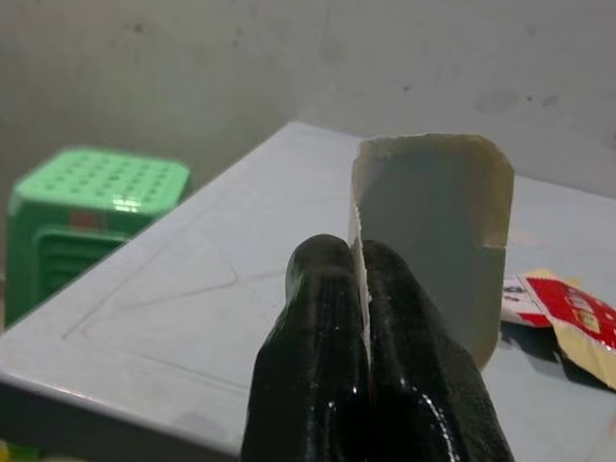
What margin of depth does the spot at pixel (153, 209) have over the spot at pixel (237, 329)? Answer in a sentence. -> The spot at pixel (153, 209) is farther from the camera than the spot at pixel (237, 329) by 445 millimeters.
